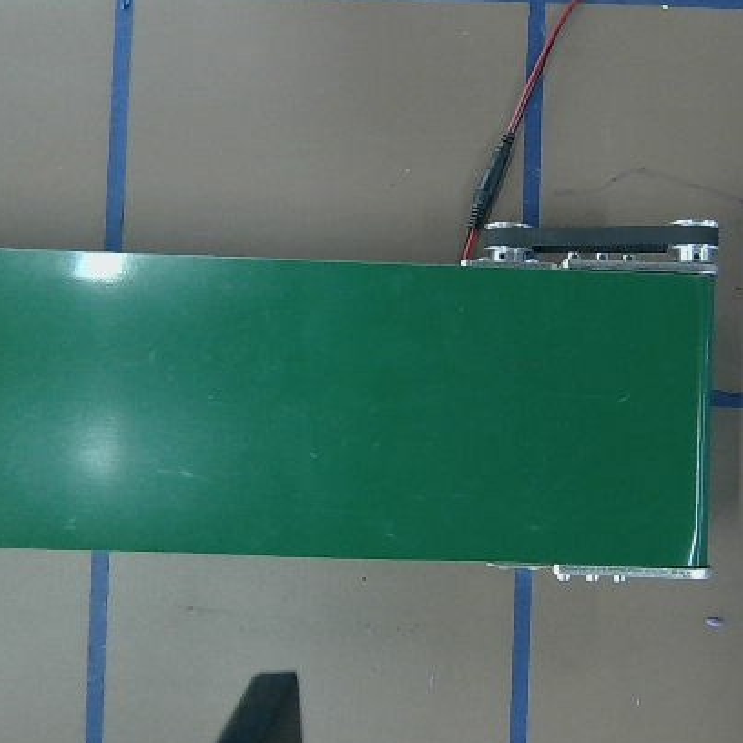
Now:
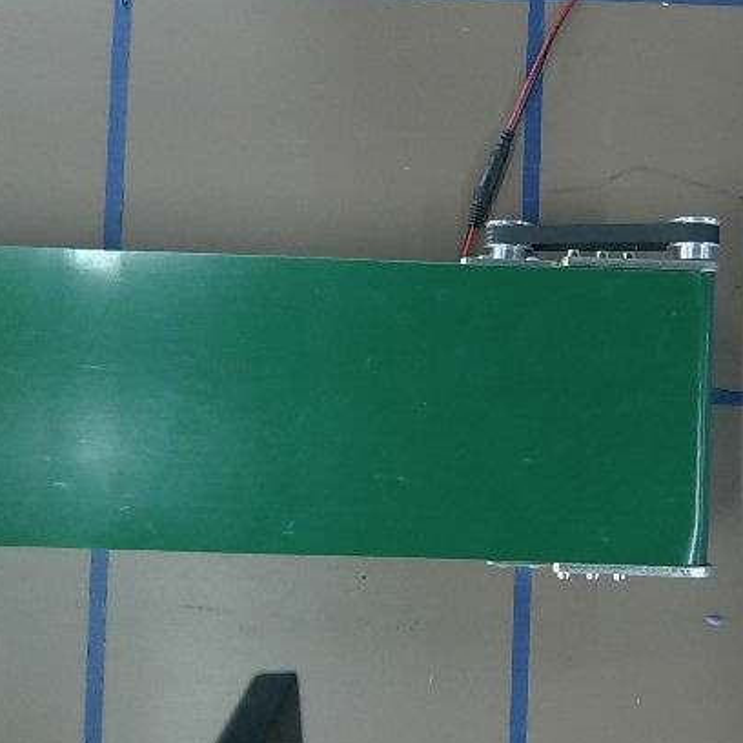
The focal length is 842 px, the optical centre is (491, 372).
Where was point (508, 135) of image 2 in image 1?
[509, 138]
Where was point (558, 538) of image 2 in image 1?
[557, 539]
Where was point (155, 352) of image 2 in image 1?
[156, 354]
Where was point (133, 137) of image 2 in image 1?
[135, 140]
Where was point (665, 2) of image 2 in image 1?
[665, 6]
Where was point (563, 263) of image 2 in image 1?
[563, 265]
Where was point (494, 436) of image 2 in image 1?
[494, 438]
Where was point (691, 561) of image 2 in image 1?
[691, 563]
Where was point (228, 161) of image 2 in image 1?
[229, 163]
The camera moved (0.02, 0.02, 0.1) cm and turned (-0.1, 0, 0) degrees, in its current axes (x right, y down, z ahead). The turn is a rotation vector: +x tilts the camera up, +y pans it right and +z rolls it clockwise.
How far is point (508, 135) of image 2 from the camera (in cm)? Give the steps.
Same point in image 1: (509, 138)
Lens distortion: small
Corrected for the turn = (509, 138) rotated by (0.1, 0, 0) degrees = (509, 136)
Disparity in x = 509 - 508 = 1 px, too small to triangulate
Estimated depth ≈ 49.6 cm
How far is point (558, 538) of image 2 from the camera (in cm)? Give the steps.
Same point in image 1: (557, 539)
Lens distortion: small
Corrected for the turn = (557, 539) rotated by (0.1, 0, 0) degrees = (557, 537)
Disparity in x = 557 - 558 = -1 px, too small to triangulate
Estimated depth ≈ 42.5 cm
